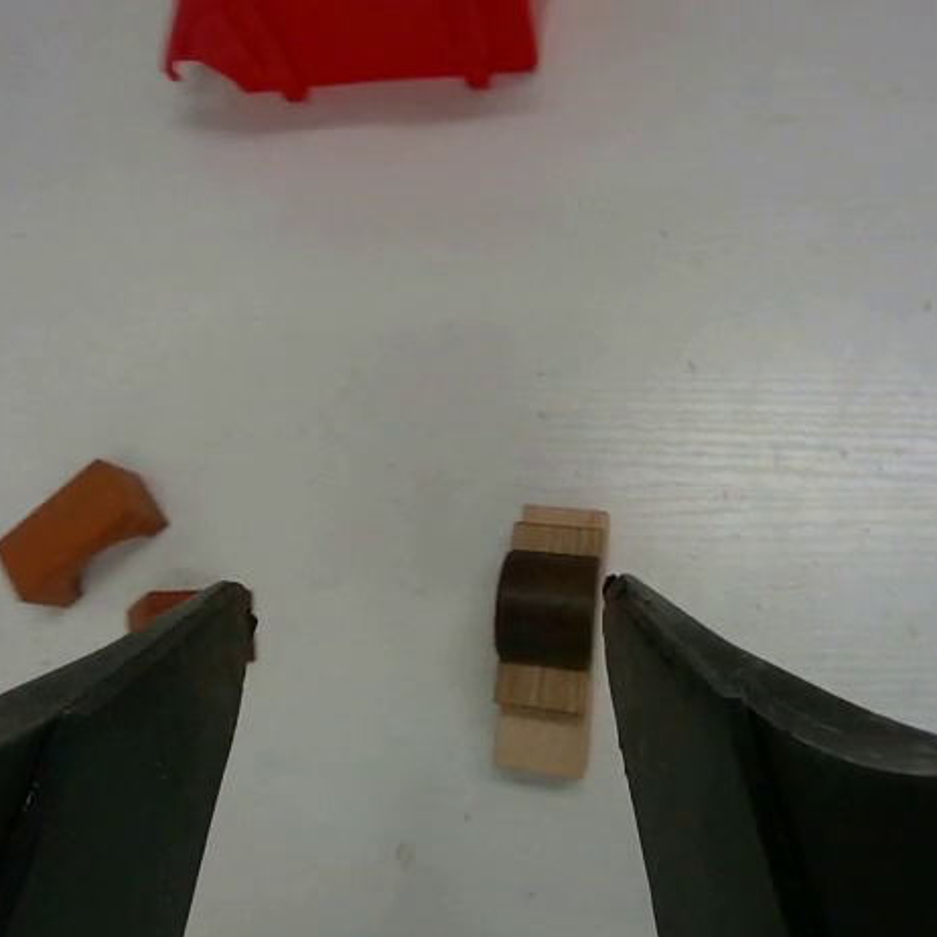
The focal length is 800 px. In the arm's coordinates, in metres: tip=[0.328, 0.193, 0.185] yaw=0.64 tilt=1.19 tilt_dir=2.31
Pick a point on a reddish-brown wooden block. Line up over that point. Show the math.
Reddish-brown wooden block: at (104, 508)
Spot straight below the gripper: (521, 653)
Error right in the image ≈ -0.167 m
Error up in the image ≈ 0.064 m
Image right, in the arm's axes = (cos(yaw), sin(yaw)) = (cos(0.64), sin(0.64)) = (0.802, 0.597)
Image up, in the arm's axes = (-sin(yaw), cos(yaw)) = (-0.597, 0.802)
Move = error right * image right + error up * image up = -0.167 * (0.802, 0.597) + 0.064 * (-0.597, 0.802) = (-0.172, -0.048) m
Target = tip + move = (0.328, 0.193) + (-0.172, -0.048) = (0.156, 0.145) m
Distance to move = sqrt((-0.172)^2 + (-0.048)^2) = 0.179 m
Lined up before the move (within 0.02 m)? 0.179 >= 0.02, so no
